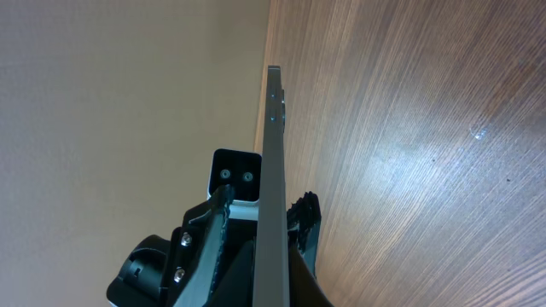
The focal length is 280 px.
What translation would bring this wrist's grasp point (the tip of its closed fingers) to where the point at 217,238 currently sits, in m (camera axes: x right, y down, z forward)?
(-0.026, 0.008, 0.044)

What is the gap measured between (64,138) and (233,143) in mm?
330

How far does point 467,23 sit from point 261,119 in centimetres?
42.1

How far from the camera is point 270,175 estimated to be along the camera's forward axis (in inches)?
3.83

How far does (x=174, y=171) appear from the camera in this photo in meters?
0.575

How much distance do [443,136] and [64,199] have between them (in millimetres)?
572

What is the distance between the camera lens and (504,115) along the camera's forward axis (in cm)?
29.7

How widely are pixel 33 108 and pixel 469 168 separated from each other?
554 millimetres

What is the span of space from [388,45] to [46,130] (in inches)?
18.67

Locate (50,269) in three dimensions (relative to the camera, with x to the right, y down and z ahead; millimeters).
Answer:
(-401, 213, 501)

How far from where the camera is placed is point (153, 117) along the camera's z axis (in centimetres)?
47.0

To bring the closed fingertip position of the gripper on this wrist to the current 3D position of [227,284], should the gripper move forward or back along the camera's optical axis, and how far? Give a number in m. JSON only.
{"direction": "back", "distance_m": 0.031}

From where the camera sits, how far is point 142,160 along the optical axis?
507 mm

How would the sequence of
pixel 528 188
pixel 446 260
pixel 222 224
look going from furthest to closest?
1. pixel 446 260
2. pixel 528 188
3. pixel 222 224

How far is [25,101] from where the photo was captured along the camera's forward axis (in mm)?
339

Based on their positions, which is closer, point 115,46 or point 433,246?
point 115,46

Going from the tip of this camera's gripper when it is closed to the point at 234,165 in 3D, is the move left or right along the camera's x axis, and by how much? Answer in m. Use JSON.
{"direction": "left", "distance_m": 0.029}

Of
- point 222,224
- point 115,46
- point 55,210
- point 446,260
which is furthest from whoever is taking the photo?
point 55,210

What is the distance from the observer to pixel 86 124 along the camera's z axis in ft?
1.324

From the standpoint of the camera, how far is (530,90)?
27.5cm

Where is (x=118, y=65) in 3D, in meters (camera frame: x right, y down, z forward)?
(-0.214, -0.123, 0.387)

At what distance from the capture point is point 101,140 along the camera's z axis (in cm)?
43.2

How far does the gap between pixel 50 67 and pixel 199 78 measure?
0.211 metres

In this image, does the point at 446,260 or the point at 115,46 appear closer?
the point at 115,46

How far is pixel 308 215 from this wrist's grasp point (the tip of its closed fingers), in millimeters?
63

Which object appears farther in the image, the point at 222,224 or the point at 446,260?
the point at 446,260

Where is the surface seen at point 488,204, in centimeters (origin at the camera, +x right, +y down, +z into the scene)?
(27.1, 6.4, 34.0)
